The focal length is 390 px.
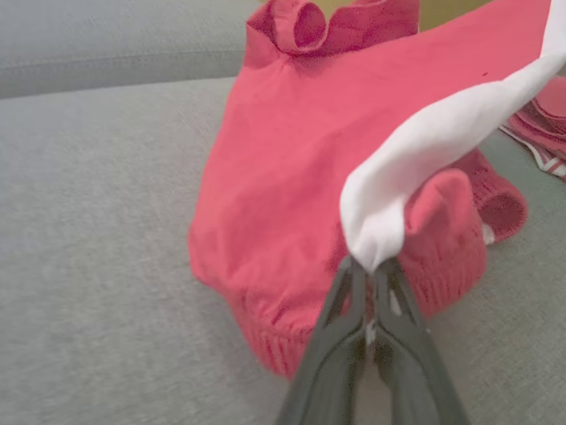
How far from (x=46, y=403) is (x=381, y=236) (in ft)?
0.392

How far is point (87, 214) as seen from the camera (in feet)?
0.664

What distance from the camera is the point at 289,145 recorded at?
0.201 m

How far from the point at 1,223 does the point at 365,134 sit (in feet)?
0.554

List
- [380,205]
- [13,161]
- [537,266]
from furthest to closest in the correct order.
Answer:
[13,161]
[537,266]
[380,205]

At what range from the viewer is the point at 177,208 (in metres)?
0.208

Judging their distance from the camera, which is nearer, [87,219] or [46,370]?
[46,370]

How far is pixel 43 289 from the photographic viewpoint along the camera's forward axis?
0.554 feet

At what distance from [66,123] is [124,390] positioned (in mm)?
194

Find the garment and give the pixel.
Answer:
(303, 134)

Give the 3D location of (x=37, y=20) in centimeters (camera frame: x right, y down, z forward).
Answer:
(-25.6, -20.3, 47.6)

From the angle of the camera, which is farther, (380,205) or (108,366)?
(108,366)

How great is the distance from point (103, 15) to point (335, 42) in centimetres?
33.7

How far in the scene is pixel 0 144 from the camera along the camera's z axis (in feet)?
0.824

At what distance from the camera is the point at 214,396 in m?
0.138

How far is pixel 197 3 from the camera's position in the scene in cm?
57.4

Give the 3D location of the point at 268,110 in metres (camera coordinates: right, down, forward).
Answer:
(-0.007, -0.061, 0.246)

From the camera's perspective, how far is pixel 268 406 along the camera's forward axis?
0.445 feet
